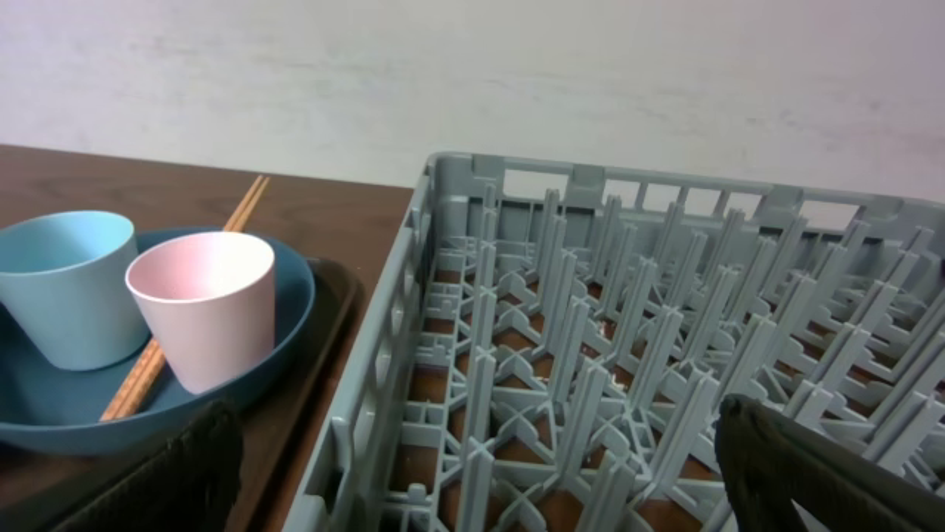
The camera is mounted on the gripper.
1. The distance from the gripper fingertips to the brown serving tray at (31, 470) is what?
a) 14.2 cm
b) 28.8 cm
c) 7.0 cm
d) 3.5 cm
b
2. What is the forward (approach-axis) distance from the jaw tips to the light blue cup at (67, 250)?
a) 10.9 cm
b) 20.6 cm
b
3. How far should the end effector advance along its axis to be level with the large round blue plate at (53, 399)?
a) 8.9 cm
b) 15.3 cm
b
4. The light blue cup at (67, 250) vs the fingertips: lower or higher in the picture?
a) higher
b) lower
a
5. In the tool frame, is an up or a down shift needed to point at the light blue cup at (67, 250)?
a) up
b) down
b
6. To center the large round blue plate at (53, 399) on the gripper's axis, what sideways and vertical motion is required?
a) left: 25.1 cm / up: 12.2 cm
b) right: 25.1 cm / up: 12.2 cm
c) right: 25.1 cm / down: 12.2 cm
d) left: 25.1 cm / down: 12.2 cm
d
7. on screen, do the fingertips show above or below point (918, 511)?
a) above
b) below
a
